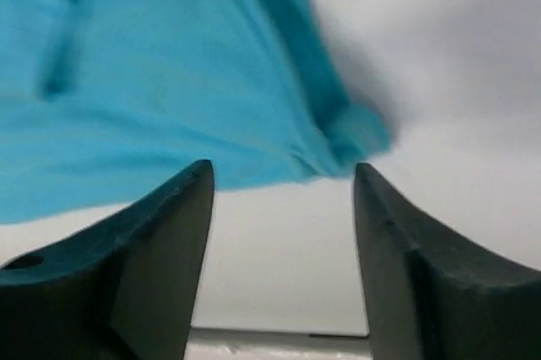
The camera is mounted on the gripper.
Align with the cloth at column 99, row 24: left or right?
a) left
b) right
a
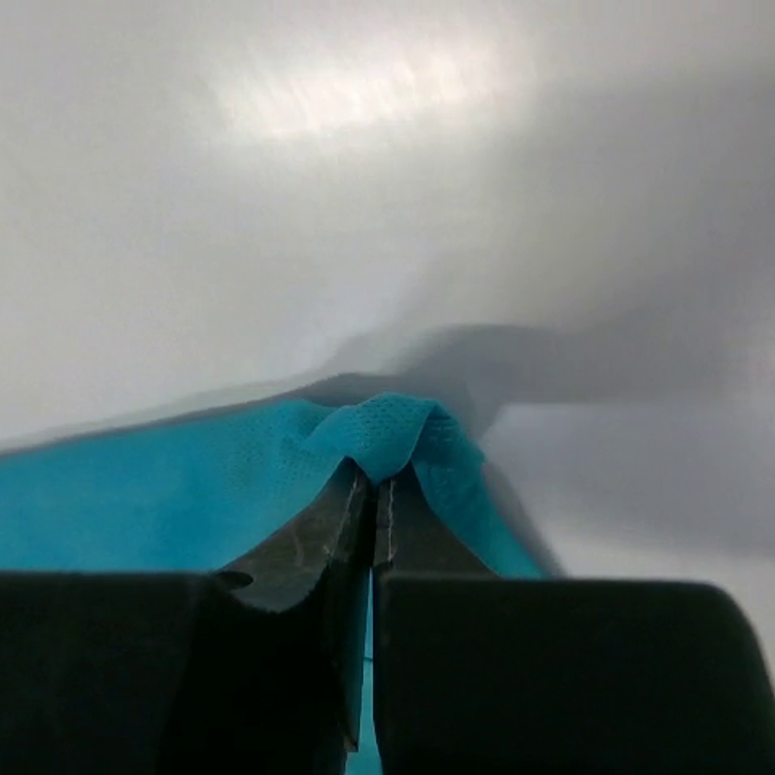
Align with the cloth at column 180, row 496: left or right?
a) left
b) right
a
